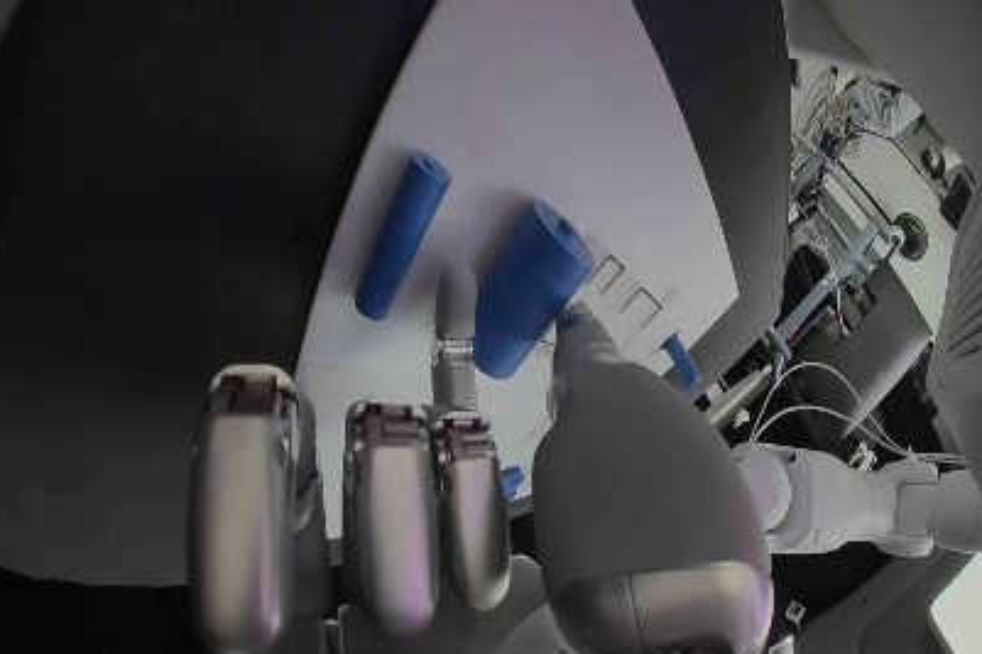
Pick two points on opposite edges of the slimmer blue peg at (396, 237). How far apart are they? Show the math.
Real size ≈ 5.4 cm
Edges: (360, 314), (434, 160)
Size in pixels = √((434 − 360)² + (314 − 160)²) = 171 px
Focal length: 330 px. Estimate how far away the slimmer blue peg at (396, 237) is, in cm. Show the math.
Depth = focal length × real size ÷ size in pixels = 330 × 5.4 ÷ 171 = 10.4 cm
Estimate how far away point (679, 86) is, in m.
0.115
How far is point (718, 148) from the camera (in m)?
0.152
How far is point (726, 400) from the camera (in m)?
1.405
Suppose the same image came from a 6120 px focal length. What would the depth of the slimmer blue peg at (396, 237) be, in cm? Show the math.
Depth = focal length × real size ÷ size in pixels = 6120 × 5.4 ÷ 171 = 193.3 cm
